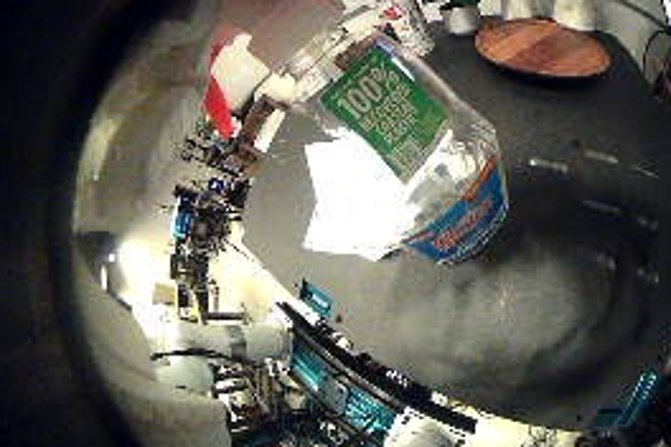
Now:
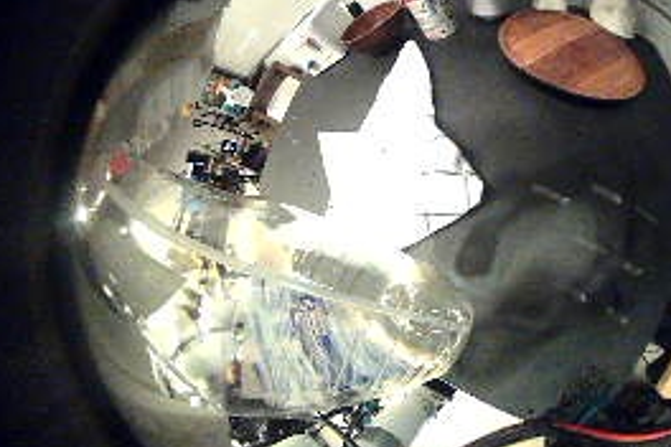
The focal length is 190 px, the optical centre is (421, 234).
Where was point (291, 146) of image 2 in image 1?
[276, 166]
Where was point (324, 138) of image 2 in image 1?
[310, 150]
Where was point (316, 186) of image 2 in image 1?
[302, 199]
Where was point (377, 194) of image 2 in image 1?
[365, 187]
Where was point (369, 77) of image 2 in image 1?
hidden
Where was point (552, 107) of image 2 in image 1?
[532, 94]
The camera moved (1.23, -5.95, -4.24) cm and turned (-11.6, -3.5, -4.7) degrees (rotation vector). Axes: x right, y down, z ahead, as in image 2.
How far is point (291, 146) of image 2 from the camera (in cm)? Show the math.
Match in image 1: (276, 166)
Lens distortion: too large to triangulate
Estimated depth ≈ 49.8 cm
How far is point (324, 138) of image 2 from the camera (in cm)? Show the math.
Match in image 1: (310, 150)
Lens distortion: too large to triangulate
Estimated depth ≈ 37.5 cm
